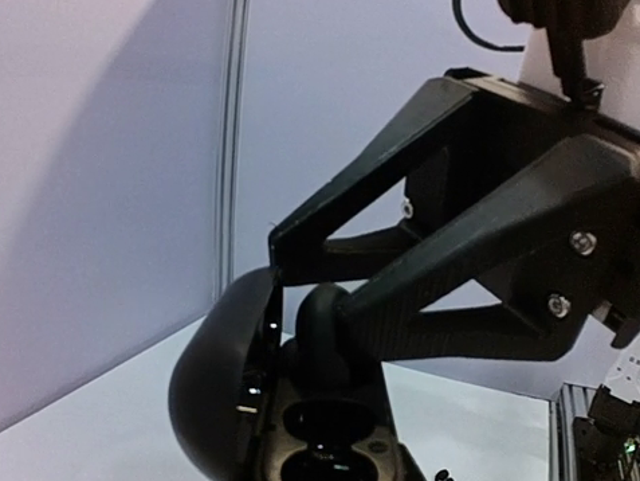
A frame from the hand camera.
**Tell which is farther away: the spot at column 239, row 167 or the black earbud at pixel column 329, row 340.**
spot at column 239, row 167

**The lid at pixel column 215, row 383 — depth, in centimeters? Number only.**
8.5

**Which is closer to the camera if you compare the spot at column 27, row 308 and the open black charging case at pixel column 322, row 457?**
open black charging case at pixel column 322, row 457

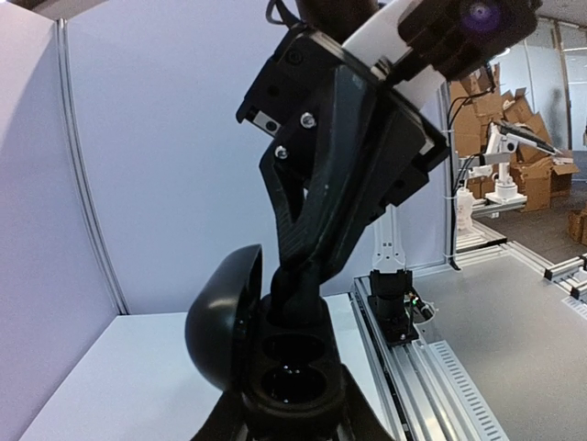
**Tell which is farther away: the spot at column 219, row 139 or the black oval plastic charging case at pixel column 292, row 390.**
spot at column 219, row 139

**The spot at column 136, row 179 — depth, in centimeters? Number only.**
78.4

**Which is closer to the camera if you compare the spot at column 530, row 46 and the spot at column 188, row 45?**
spot at column 188, row 45

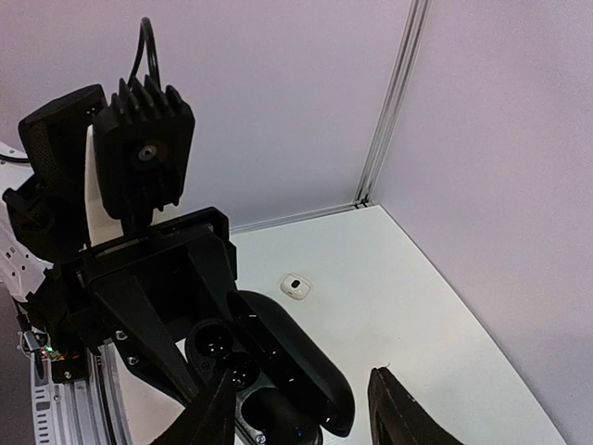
**Tell which is farther away: the spot at column 190, row 422 or the case at pixel column 296, row 366.**
case at pixel column 296, row 366

**The spot at column 518, row 120 — depth, in centimeters? Number only.**
44.8

**Which is closer to the camera if you compare the spot at column 253, row 169 and the spot at column 351, row 328?**
spot at column 351, row 328

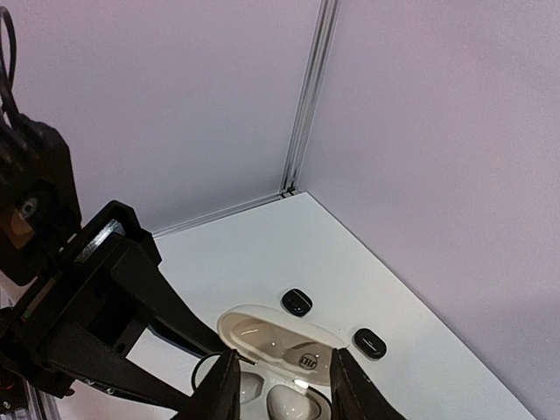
**Tell which is farther away: the metal corner post at pixel column 306, row 105 or the spot at column 487, row 106.**
metal corner post at pixel column 306, row 105

**The open case at pixel column 280, row 337 — depth, in centimeters? Number only.**
11.1

**Which is closer to the camera if you compare the spot at column 430, row 295 and the spot at column 455, row 73?**
spot at column 455, row 73

